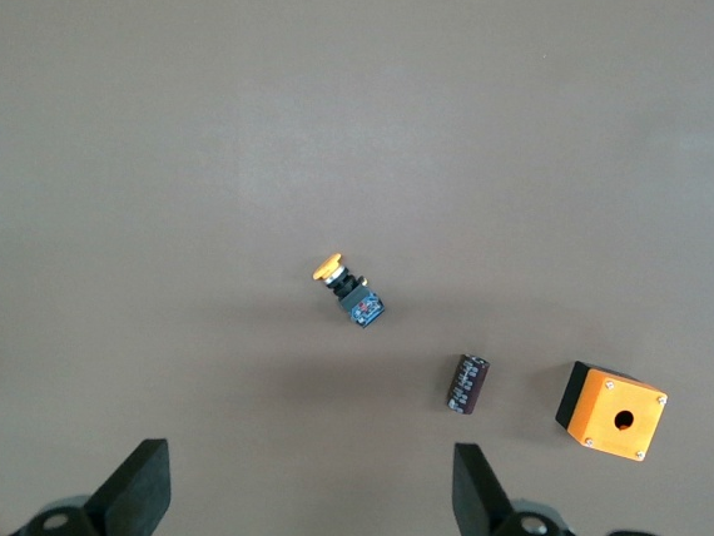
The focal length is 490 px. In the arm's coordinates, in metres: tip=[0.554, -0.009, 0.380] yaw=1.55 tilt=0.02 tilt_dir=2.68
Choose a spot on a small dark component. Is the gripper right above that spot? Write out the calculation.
Small dark component: at (471, 371)
Where the gripper would land: (331, 300)
Gap right in the image ~ 0.153 m
Gap up in the image ~ -0.078 m
Image right, in the arm's axes = (cos(yaw), sin(yaw)) = (cos(1.55), sin(1.55)) = (0.021, 1.000)
Image up, in the arm's axes = (-sin(yaw), cos(yaw)) = (-1.000, 0.021)
Move = gap right * image right + gap up * image up = 0.153 * (0.021, 1.000) + (-0.078) * (-1.000, 0.021) = (0.081, 0.151) m
New position = tip + move = (0.554, -0.009) + (0.081, 0.151) = (0.635, 0.142) m
Length of the move = sqrt(0.081**2 + 0.151**2) = 0.171 m
Lined up (within 0.02 m)? 0.171 >= 0.02, so no
